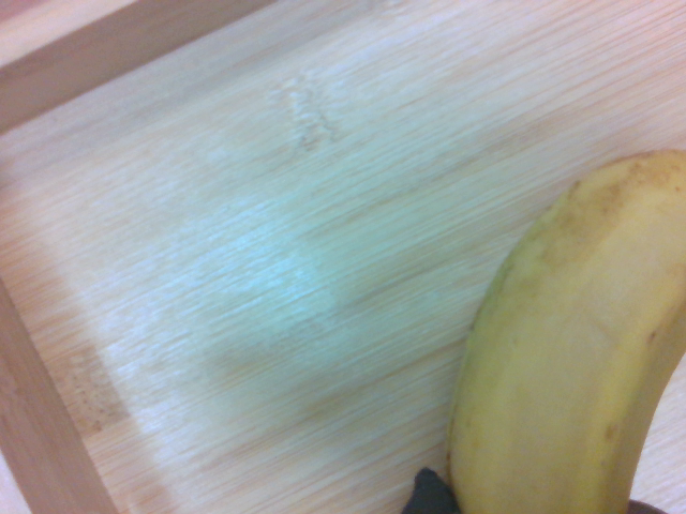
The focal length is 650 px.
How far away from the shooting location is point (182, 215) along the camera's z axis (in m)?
0.150

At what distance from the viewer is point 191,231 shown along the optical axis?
150mm

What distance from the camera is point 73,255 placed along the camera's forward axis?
0.489 ft

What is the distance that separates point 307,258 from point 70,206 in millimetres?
55

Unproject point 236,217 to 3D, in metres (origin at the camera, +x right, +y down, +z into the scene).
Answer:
(-0.025, -0.009, 0.150)

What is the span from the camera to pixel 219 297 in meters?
0.150

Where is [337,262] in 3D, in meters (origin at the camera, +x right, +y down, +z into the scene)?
(-0.001, 0.001, 0.151)

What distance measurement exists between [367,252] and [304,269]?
0.015 metres

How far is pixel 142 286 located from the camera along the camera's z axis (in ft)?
0.490

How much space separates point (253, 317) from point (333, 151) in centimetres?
4.3

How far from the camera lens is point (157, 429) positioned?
149 millimetres

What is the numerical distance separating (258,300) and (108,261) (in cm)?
3.5

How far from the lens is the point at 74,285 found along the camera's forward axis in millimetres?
149

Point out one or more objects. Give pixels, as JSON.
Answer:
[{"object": "banana", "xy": [568, 363]}]

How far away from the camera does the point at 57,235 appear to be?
14.9cm
